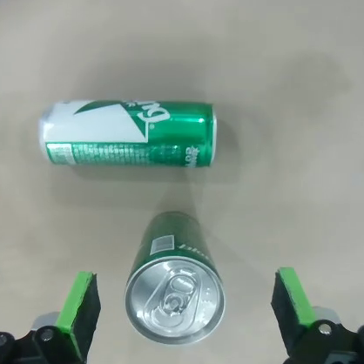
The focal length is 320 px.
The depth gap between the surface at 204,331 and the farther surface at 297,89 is 5 inches.
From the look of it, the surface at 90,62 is 10 inches from the camera.
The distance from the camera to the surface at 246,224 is 11 inches.
